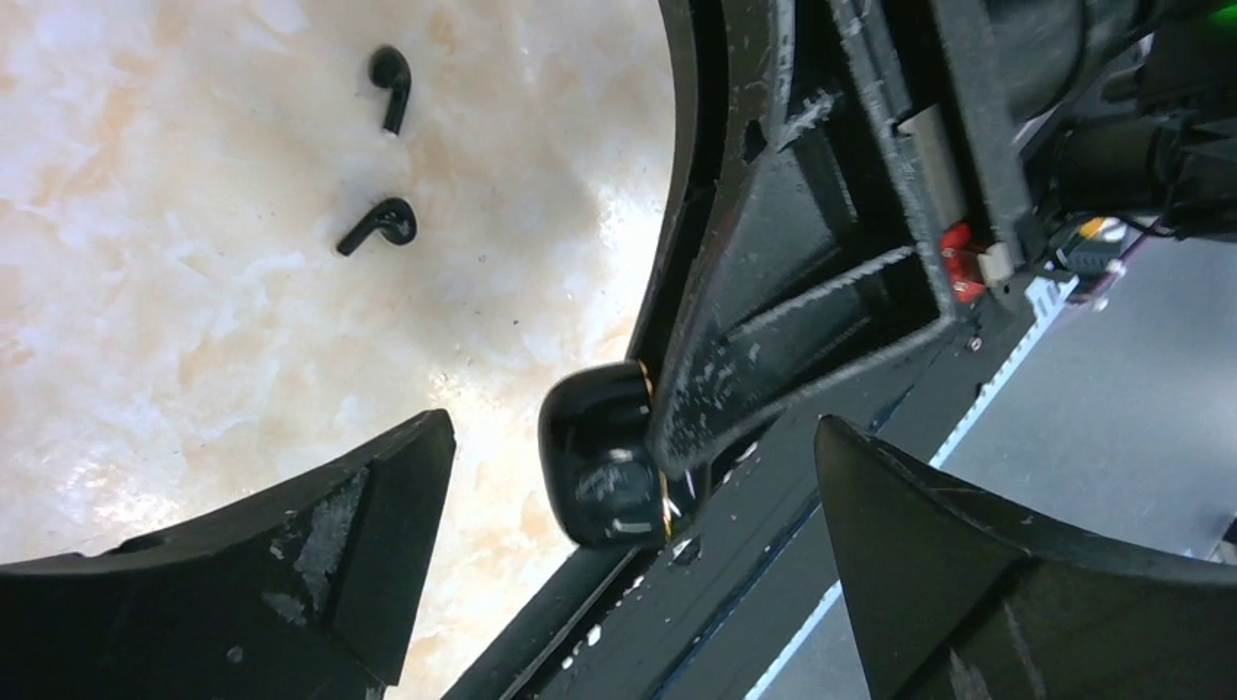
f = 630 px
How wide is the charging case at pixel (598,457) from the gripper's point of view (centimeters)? The estimated width of the charging case at pixel (598,457) is 2.7 cm.
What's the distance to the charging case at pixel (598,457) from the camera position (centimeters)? The distance between the lens and the charging case at pixel (598,457) is 15.8 cm.
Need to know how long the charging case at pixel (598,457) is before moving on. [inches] The estimate for the length of the charging case at pixel (598,457) is 1.8 in.
